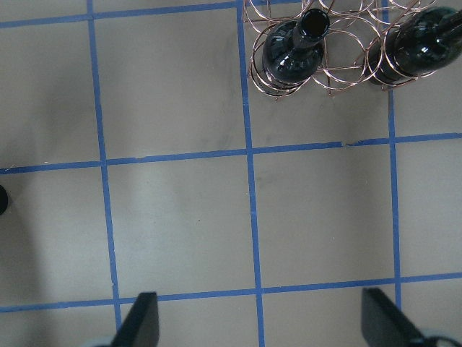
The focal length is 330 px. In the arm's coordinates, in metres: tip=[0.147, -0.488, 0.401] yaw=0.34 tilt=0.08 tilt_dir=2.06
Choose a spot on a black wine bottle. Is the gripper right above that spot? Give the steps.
Black wine bottle: at (292, 48)
Spot straight below the gripper: (243, 205)
Error right in the image ≈ 0.052 m
Error up in the image ≈ 0.189 m
Image right, in the arm's axes = (cos(yaw), sin(yaw)) = (cos(0.34), sin(0.34)) = (0.943, 0.333)
Image up, in the arm's axes = (-sin(yaw), cos(yaw)) = (-0.333, 0.943)
Move = error right × image right + error up × image up = 0.052 × (0.943, 0.333) + 0.189 × (-0.333, 0.943) = (-0.014, 0.196) m
Goal = tip + move = (0.147, -0.488) + (-0.014, 0.196) = (0.133, -0.292) m
Length of the move = √((-0.014)² + 0.196²) = 0.196 m
Lined up (within 0.02 m)? 0.196 ≥ 0.02, so no
